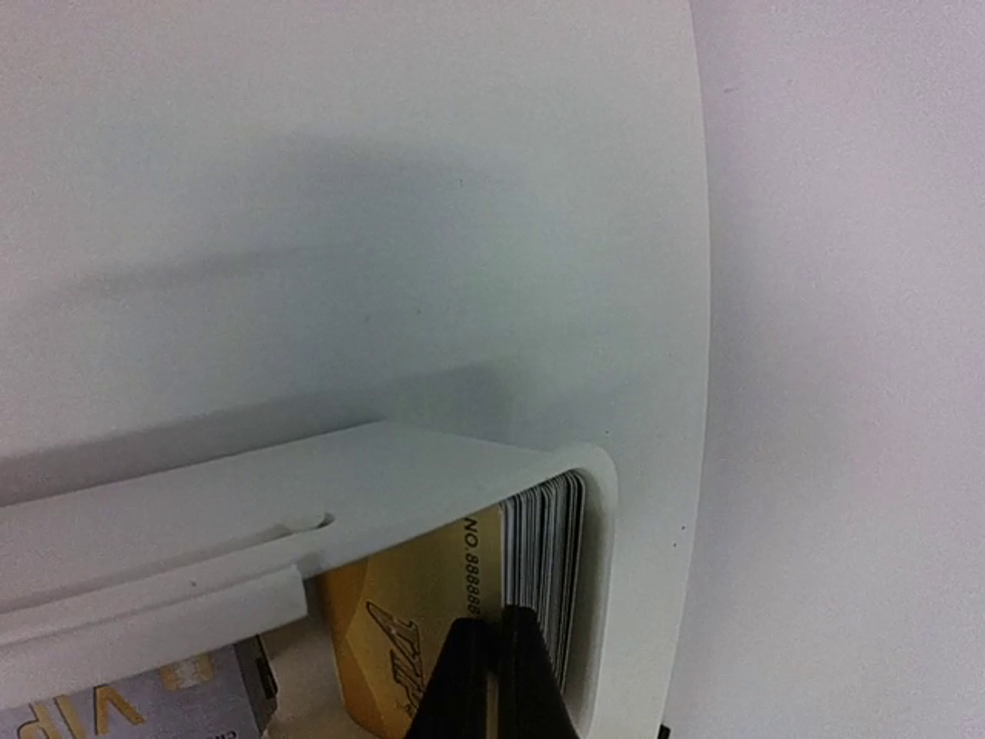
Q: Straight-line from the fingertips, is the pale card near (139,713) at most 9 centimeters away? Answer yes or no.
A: Yes
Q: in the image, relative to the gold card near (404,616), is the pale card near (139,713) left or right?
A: Left
